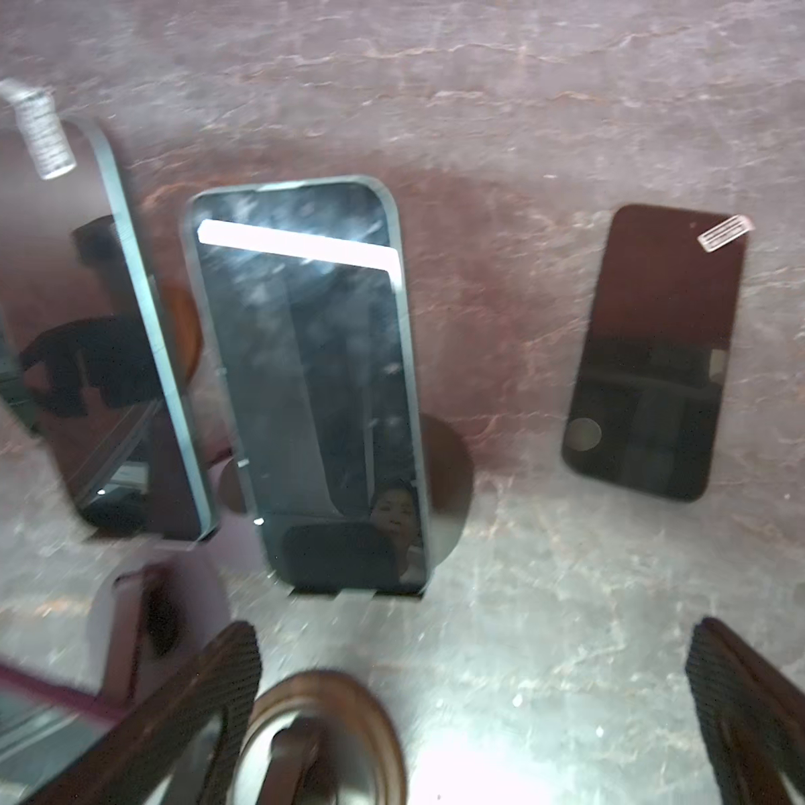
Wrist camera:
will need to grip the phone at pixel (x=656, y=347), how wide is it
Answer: 7.1 centimetres
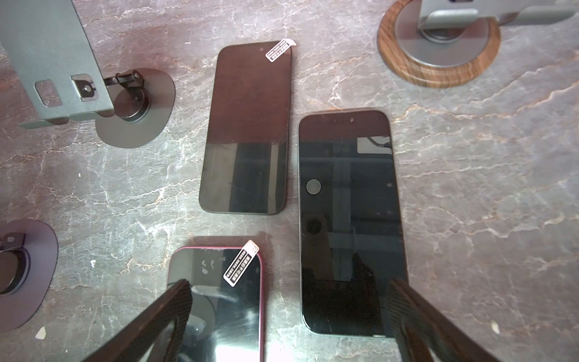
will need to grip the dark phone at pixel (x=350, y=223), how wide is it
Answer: 6.8 centimetres
